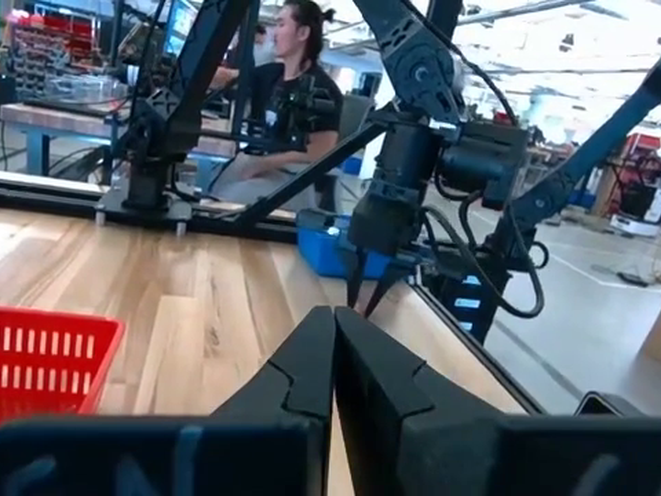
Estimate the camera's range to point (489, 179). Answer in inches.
17.3 inches
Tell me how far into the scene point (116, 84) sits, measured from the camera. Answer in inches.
77.1 inches
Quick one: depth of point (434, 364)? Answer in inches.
16.8 inches
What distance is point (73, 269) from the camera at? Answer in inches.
17.4 inches
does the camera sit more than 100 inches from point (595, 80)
Yep
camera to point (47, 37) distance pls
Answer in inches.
179.5 inches
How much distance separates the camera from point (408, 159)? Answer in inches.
18.1 inches
